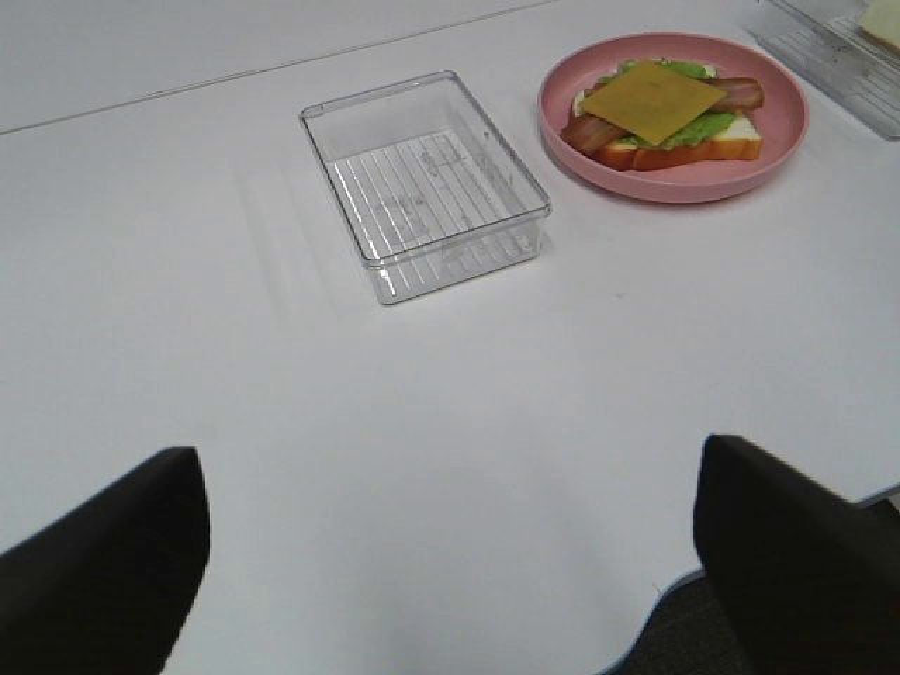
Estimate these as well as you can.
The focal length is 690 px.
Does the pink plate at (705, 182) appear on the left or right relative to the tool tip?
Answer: right
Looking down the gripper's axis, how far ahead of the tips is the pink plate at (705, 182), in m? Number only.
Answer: 0.40
